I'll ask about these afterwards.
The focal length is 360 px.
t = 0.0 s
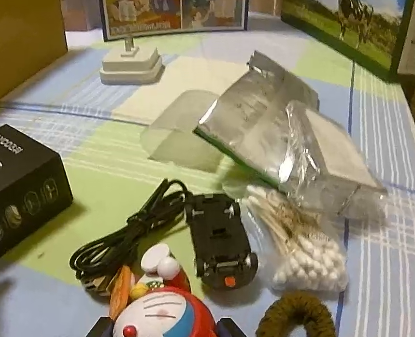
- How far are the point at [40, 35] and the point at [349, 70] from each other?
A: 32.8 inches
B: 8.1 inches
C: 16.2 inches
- C
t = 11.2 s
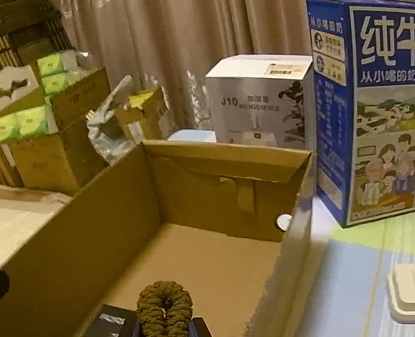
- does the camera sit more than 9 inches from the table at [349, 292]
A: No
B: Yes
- B
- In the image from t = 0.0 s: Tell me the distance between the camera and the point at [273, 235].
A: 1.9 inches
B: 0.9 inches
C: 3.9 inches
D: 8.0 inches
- D
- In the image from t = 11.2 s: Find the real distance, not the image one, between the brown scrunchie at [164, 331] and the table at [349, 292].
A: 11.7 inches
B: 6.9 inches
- A
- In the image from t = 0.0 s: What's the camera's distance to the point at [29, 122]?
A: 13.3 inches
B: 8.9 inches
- A
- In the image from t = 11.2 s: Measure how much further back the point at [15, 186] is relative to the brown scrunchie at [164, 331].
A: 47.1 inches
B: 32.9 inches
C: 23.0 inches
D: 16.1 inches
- A
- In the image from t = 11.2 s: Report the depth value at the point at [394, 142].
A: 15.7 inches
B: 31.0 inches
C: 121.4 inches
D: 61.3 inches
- A
